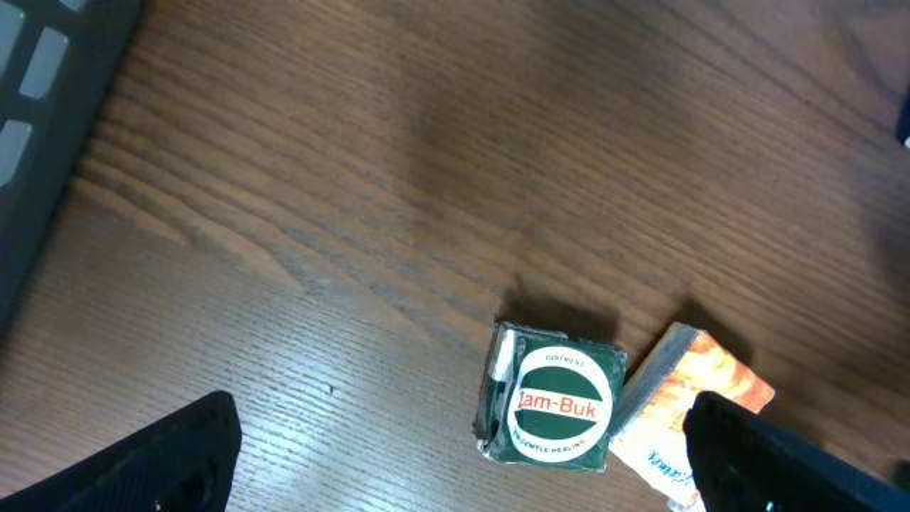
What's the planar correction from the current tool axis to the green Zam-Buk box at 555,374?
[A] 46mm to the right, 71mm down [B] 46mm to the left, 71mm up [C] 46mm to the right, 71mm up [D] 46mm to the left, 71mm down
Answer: A
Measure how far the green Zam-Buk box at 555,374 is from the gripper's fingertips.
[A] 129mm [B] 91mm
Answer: A
